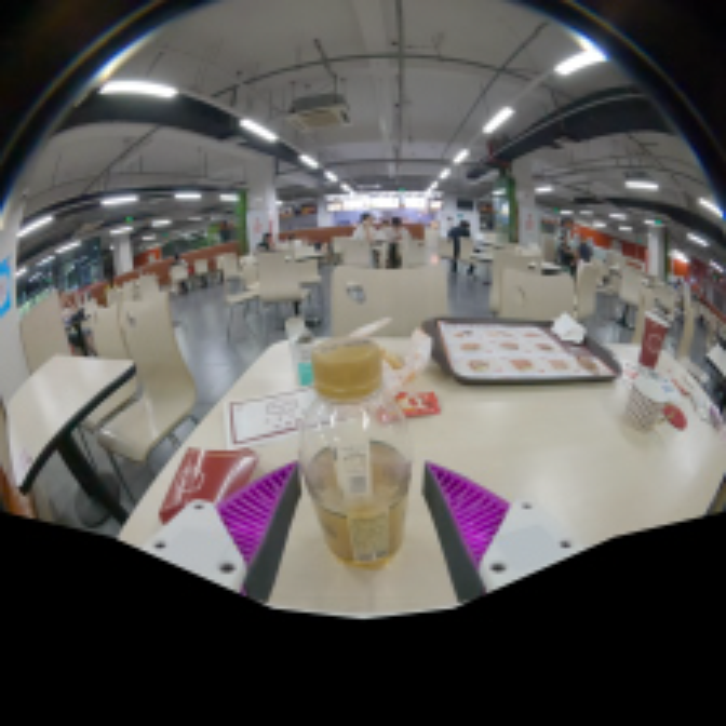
- So how far away from us is the point at (277, 267) in this picture, in m? A rough figure will do. Number only.
= 2.04
- Locate the tray and estimate the distance from the camera (m).
= (520, 351), 0.50 m
- camera distance: the point at (536, 435) less than the point at (348, 290)? (yes/no)
= yes
- Where in the image can you see a paper sheet?
= (273, 413)
- Check if the tabletop at (552, 439) is closer to camera than the point at (565, 471). (yes/no)
= no
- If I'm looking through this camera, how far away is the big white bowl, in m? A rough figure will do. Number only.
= big white bowl not found
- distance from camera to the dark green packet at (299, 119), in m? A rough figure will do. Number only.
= not in frame
